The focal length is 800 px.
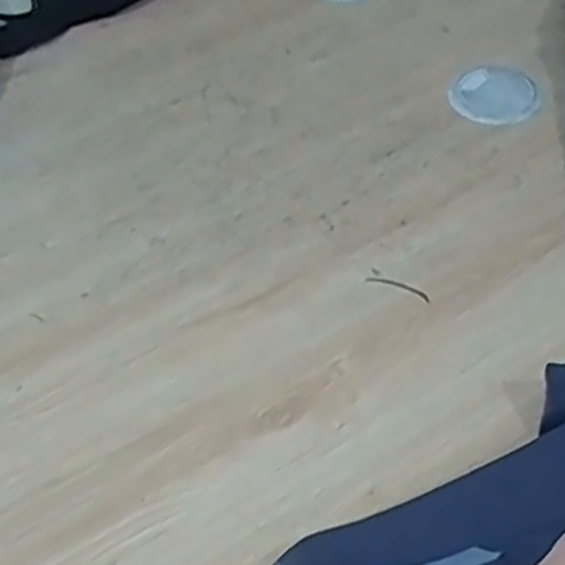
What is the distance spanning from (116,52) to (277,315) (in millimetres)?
301

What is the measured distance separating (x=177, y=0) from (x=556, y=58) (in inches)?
12.38

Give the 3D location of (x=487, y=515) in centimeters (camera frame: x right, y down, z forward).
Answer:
(9.3, 10.6, 34.9)

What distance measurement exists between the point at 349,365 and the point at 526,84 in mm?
284

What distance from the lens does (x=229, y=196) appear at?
1.794 feet

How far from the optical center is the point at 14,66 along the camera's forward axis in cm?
65.5

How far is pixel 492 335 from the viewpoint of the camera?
453 millimetres

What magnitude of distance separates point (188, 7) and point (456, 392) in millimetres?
425

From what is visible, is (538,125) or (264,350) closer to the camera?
(264,350)

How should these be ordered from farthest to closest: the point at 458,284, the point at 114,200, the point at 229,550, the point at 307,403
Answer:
the point at 114,200 > the point at 458,284 > the point at 307,403 > the point at 229,550

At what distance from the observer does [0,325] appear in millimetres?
490

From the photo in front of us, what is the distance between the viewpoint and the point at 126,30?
676 mm

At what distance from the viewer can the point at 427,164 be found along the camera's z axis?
1.812 ft

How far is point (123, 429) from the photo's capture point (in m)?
0.43

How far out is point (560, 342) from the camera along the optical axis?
0.44 metres

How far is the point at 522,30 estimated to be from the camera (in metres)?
0.65

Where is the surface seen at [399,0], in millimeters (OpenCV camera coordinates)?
(98, -234, 678)

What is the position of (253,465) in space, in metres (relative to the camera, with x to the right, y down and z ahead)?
(-0.015, 0.096, 0.413)

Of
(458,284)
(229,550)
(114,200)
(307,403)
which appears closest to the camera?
(229,550)

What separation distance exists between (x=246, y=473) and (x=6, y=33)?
1.488ft

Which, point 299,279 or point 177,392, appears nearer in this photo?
point 177,392

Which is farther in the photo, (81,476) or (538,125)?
(538,125)

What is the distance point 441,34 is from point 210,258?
28.5cm
